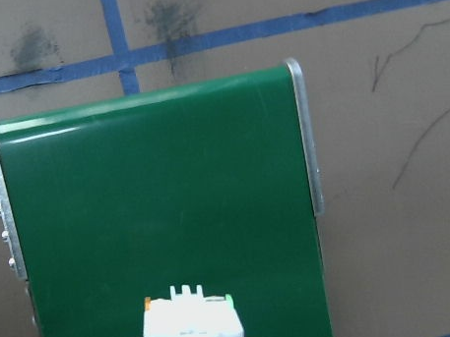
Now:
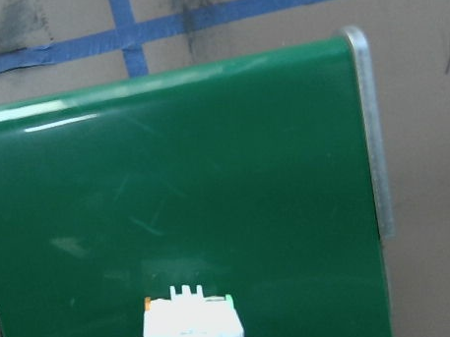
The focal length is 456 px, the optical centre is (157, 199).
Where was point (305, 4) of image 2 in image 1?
[262, 37]
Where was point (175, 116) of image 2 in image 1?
[164, 124]
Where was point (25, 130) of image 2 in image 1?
[51, 133]
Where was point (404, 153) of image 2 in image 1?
[341, 154]
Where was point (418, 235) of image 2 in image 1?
[354, 219]
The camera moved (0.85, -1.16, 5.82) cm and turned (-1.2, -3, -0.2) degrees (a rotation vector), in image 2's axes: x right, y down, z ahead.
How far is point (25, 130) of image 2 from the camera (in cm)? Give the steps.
In image 1: (51, 133)
Lens distortion: small
With the camera's turn undone = (51, 133) rotated by (1.2, 3, 0.2) degrees = (76, 124)
Parallax in x = 76 - 25 = 51 px
Pixels from centre = 76 - 157 = -81 px
Depth = (focal length · move right - pixels from centre · move ahead) / parallax = (456 · 0.85 - (-81) · 5.82) / 51 = (387.6 - (-471.42)) / 51 = 859.02 / 51 = 16.8 cm
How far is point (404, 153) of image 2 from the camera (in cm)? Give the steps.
In image 1: (341, 154)
Lens distortion: small
With the camera's turn undone = (341, 154) rotated by (1.2, 3, 0.2) degrees = (370, 144)
Parallax in x = 370 - 404 = -34 px
Pixels from centre = 370 - 157 = 213 px
Depth = (focal length · move right - pixels from centre · move ahead) / parallax = (456 · 0.85 - 213 · 5.82) / (-34) = (387.6 - 1239.66) / (-34) = -852.06 / (-34) = 25.1 cm
